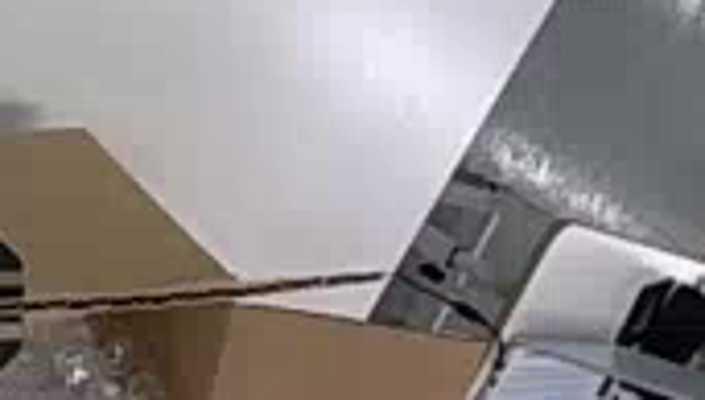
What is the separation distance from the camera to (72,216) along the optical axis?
27.2 centimetres

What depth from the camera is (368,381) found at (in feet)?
0.80

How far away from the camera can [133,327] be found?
281mm

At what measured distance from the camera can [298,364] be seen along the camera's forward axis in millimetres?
248

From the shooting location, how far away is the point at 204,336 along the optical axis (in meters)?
0.26

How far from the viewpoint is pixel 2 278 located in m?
0.19
